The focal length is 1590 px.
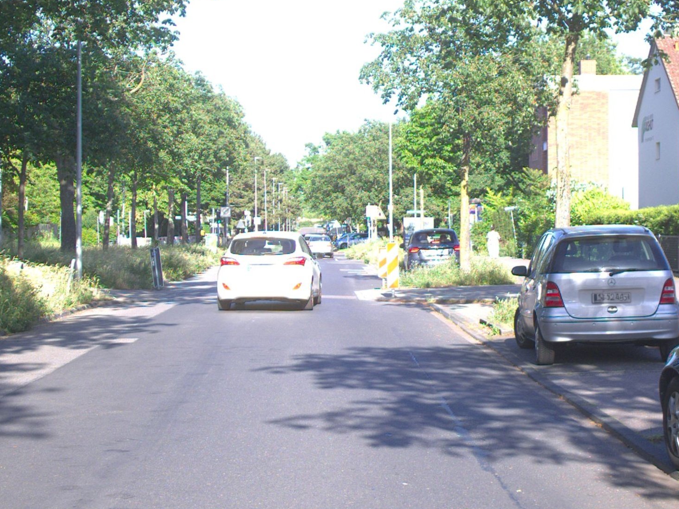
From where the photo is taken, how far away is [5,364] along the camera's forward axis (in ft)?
60.1

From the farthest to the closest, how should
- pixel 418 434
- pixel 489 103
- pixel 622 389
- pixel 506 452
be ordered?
pixel 489 103 → pixel 622 389 → pixel 418 434 → pixel 506 452

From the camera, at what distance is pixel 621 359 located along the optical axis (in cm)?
1879

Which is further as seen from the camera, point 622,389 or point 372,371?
point 372,371

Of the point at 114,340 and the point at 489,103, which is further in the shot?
the point at 489,103

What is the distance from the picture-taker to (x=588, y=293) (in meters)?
17.9

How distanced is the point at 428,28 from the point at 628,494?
109 feet

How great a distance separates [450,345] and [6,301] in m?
7.34

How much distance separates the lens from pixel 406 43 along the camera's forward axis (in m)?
43.5

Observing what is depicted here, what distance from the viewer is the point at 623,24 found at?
27.1m

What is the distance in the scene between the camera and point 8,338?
22.8 m

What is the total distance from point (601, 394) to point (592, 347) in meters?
5.31

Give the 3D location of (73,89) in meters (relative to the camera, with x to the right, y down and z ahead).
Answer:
(-7.03, -4.35, 42.04)

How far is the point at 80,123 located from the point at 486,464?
31.2 metres

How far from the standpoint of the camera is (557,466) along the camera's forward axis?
418 inches

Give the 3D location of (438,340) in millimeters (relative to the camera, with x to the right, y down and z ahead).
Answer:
(1372, 1177, 22063)

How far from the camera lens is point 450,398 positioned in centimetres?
1489

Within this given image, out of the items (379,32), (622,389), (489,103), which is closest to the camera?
(622,389)

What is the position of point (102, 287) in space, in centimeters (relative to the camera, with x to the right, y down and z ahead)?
(-505, 70, 3397)

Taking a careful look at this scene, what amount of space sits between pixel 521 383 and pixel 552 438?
450 centimetres

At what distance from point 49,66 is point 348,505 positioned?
3315 cm

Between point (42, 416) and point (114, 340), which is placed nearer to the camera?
point (42, 416)

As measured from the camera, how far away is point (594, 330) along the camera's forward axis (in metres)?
17.9
